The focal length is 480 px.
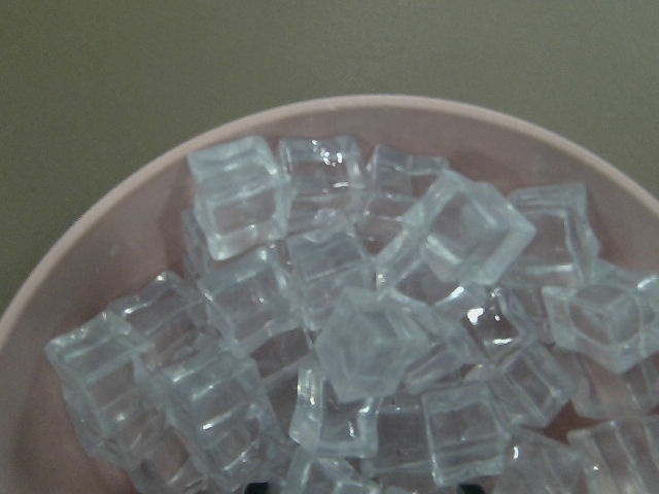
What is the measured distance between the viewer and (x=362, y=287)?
151mm

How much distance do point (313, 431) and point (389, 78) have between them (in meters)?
0.166

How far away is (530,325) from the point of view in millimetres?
158

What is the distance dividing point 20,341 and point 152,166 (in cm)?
5.8

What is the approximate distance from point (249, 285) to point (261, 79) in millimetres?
123

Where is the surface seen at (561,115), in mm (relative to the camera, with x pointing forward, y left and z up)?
(231, -112, 65)

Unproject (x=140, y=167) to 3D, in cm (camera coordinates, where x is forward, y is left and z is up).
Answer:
(21.9, 8.6, 3.8)

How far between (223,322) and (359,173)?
64 millimetres

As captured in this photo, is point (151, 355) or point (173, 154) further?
point (151, 355)

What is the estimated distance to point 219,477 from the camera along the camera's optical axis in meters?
0.151

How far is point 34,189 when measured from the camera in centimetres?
21.6

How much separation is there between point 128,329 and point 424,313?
92 millimetres

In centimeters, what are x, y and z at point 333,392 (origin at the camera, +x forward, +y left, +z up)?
(14.9, -0.1, -4.5)

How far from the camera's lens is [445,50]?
0.236 m

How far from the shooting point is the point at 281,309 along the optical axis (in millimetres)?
152

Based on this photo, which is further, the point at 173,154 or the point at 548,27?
the point at 548,27

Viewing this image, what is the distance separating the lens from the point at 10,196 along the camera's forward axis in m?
0.215

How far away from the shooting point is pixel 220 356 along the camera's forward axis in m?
0.152

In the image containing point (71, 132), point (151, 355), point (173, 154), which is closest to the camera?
point (173, 154)

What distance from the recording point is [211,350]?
0.153 meters

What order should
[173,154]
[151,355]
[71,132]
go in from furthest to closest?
[71,132] > [151,355] > [173,154]

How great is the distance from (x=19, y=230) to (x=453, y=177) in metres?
0.188
